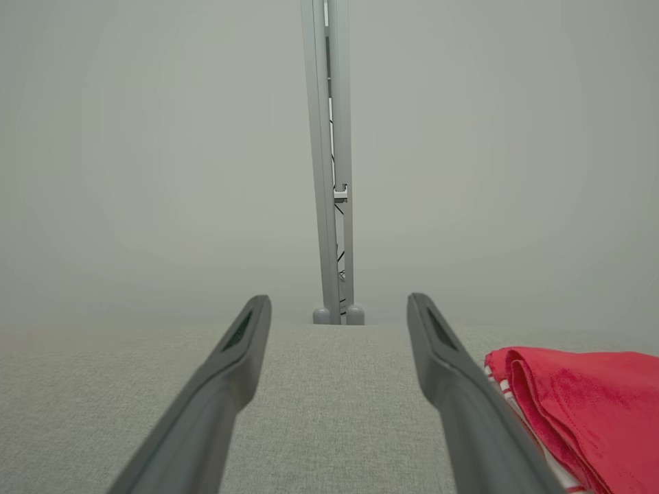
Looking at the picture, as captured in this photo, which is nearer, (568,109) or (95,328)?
(95,328)

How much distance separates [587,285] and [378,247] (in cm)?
42.7

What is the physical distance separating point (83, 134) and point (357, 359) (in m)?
0.685

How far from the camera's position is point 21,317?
0.833m

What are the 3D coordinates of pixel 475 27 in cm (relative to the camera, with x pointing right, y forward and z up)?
(23.0, 54.9, 34.5)

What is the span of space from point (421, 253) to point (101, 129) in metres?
0.665

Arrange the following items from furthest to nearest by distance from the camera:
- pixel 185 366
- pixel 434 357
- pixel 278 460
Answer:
pixel 185 366
pixel 278 460
pixel 434 357

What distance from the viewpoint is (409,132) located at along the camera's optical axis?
614 mm

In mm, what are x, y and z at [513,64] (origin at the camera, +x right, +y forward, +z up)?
(297, 557, 295)

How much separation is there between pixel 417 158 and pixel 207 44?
1.341 ft

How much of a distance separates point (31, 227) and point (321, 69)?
0.714 metres

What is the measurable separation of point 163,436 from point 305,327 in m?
0.390

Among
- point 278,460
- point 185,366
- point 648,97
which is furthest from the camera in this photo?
point 648,97

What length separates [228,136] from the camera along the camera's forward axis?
0.645m

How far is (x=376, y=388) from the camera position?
309 mm

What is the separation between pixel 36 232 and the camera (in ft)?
2.468

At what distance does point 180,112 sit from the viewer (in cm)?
63.8

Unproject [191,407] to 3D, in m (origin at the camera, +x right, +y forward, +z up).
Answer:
(-0.029, 0.068, -0.033)

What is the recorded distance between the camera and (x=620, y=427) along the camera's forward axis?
0.661 feet

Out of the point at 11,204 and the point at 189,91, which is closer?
the point at 189,91

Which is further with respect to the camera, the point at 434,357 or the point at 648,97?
the point at 648,97

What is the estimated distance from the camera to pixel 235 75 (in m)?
0.609

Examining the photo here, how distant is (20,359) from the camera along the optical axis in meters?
0.396
